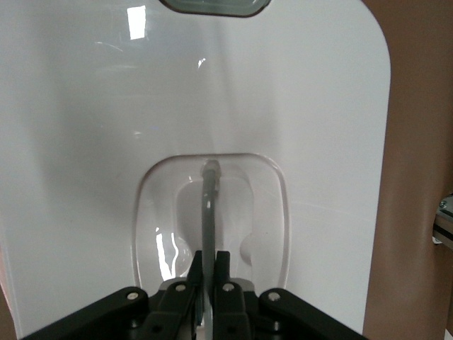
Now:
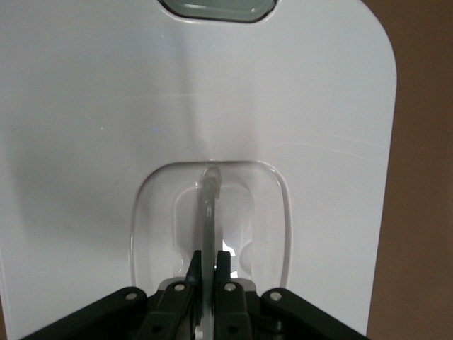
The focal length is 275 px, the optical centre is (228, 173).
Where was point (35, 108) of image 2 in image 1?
[18, 257]
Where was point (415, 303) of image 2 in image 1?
hidden
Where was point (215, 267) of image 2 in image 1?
moved
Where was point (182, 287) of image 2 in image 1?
on the gripper
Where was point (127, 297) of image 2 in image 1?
on the gripper
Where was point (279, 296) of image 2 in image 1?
on the gripper
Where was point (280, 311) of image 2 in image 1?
on the gripper
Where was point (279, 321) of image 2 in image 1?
on the gripper
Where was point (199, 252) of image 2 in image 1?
on the gripper
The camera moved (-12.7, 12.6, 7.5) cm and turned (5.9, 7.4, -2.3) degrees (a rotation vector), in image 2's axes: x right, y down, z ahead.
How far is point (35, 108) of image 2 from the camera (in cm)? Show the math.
Same point in image 1: (18, 257)
Lens distortion: small
Without the rotation = (18, 257) rotated by (-5.9, -7.4, 2.3) degrees = (-60, 291)
Shift in y = 291 - 108 = 183 px
Pixels from centre = 291 - 173 = 118 px
Depth = (focal length · move down - pixels from centre · move ahead) / shift = (275 · 12.6 - 118 · 7.5) / 183 = (3465 - 885) / 183 = 2580 / 183 = 14.1 cm
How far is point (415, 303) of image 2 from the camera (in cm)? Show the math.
Same point in image 1: hidden, so can't triangulate
Depth ≈ 39.9 cm
